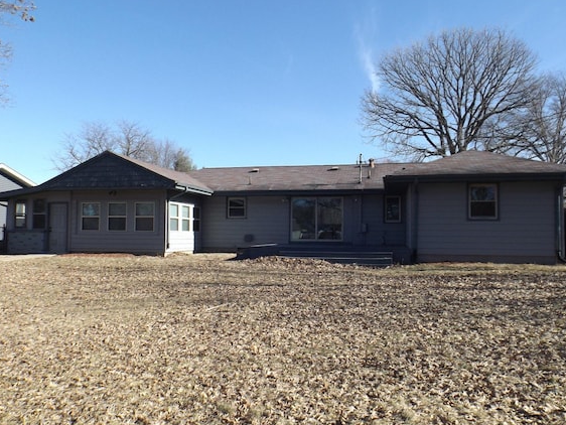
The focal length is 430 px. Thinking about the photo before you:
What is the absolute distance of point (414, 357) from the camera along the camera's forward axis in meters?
4.18

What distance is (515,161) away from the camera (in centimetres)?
1362

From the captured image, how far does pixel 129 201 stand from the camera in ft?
55.0

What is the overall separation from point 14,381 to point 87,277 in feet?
21.5

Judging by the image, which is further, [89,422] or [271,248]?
[271,248]

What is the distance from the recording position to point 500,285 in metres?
8.30

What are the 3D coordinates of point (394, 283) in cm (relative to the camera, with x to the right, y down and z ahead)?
(226, 144, 882)

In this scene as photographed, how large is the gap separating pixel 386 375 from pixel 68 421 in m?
2.49

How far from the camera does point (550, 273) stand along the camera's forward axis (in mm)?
9897

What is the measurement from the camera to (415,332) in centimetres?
502

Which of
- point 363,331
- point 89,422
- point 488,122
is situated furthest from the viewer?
point 488,122

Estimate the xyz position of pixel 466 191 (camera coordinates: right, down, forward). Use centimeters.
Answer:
(544, -61, 1288)

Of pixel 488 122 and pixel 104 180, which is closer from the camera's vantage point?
pixel 104 180

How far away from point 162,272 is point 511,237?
9829 millimetres

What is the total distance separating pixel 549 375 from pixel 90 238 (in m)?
16.6

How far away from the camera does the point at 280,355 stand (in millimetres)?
4314

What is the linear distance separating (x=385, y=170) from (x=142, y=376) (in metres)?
16.9

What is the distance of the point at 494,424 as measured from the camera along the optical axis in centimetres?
284

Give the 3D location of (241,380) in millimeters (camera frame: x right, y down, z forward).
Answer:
(-355, 1424, 3679)

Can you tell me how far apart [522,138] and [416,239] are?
22.2 m

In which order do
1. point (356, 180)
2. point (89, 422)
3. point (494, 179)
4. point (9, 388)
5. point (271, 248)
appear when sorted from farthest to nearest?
point (356, 180)
point (271, 248)
point (494, 179)
point (9, 388)
point (89, 422)

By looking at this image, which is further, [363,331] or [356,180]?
[356,180]

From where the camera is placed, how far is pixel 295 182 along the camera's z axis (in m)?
18.0
